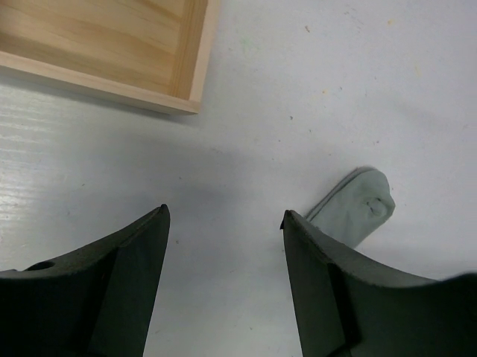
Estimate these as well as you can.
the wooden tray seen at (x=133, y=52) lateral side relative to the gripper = left
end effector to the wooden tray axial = 10 centimeters
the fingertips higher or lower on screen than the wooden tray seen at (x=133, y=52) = lower
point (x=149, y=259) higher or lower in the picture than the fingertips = lower
